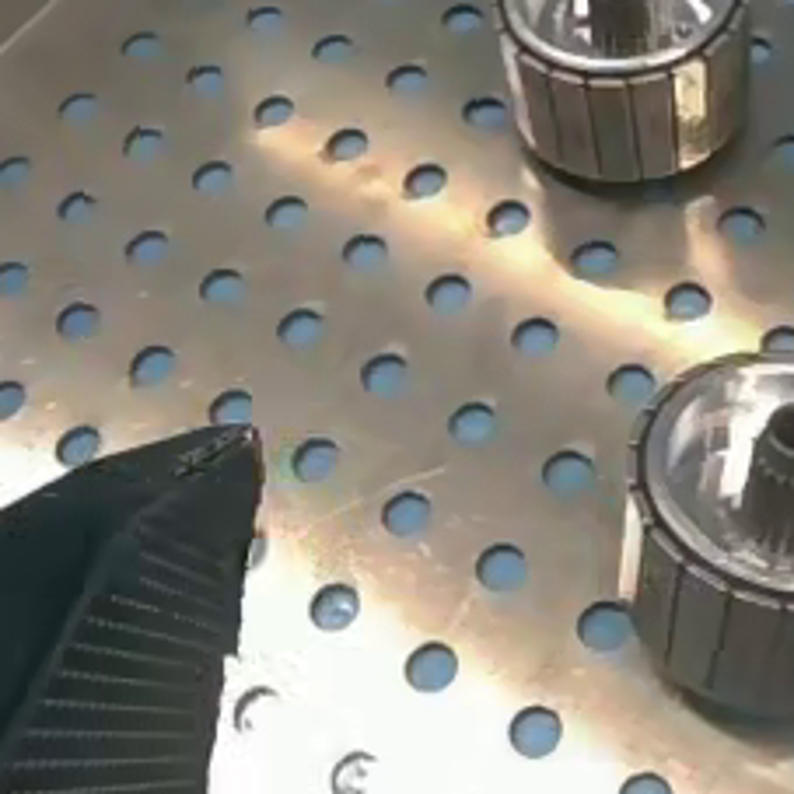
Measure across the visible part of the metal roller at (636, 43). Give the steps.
Real size ≈ 3.8 cm
Edges: (505, 43), (746, 43)
Size in the image = 746 − 505 = 241 px
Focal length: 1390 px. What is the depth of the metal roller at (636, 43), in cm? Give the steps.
Depth = focal length × real size / size in the image = 1390 × 3.8 / 241 = 21.9 cm
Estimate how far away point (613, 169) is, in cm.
22.6
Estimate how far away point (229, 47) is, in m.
0.26
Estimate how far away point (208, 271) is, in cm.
22.9
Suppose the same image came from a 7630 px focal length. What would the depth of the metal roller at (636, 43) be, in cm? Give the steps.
Depth = focal length × real size / size in the image = 7630 × 3.8 / 241 = 120.3 cm
